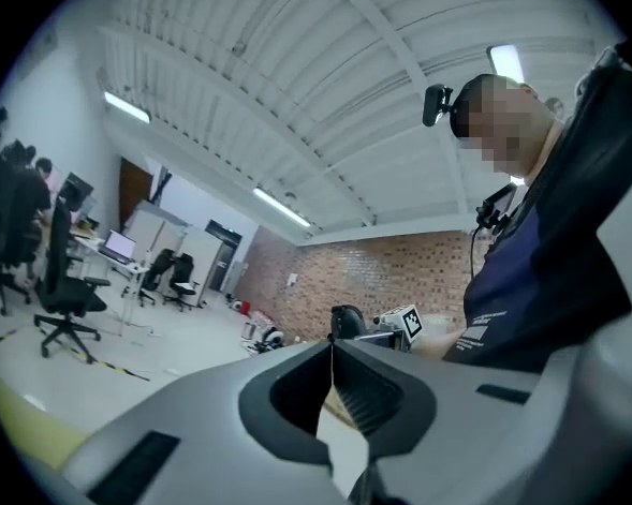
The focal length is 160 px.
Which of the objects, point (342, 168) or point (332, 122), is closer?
point (332, 122)

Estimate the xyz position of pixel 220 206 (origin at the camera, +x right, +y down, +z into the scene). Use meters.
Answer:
(-4.337, -2.100, 6.747)

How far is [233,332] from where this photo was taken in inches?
118.94

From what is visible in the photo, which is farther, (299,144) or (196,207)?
(196,207)

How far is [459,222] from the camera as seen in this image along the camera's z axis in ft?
5.482

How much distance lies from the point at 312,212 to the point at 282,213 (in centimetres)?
86.5

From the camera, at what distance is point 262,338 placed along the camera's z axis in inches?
124.14

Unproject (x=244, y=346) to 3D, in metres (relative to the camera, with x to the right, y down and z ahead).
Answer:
(-1.313, 1.675, 2.546)

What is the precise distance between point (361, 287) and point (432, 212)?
5.248ft

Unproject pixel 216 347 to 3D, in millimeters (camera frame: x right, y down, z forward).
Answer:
(-1571, 1456, 2093)

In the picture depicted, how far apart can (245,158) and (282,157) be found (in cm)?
78.8

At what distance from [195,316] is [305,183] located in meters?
3.496

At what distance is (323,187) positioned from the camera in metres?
2.633

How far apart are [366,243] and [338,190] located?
1048mm

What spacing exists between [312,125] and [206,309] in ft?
15.396

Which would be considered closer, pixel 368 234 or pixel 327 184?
pixel 327 184

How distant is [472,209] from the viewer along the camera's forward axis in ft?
5.202

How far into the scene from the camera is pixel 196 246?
3.590 m

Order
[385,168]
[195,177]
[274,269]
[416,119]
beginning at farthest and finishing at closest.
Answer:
[274,269] → [195,177] → [385,168] → [416,119]

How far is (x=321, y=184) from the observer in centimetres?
261.4

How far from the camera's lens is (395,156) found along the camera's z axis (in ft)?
5.425

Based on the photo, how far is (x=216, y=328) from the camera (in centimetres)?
284.3

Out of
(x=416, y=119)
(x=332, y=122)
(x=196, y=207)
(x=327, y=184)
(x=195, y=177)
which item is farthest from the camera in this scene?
(x=196, y=207)
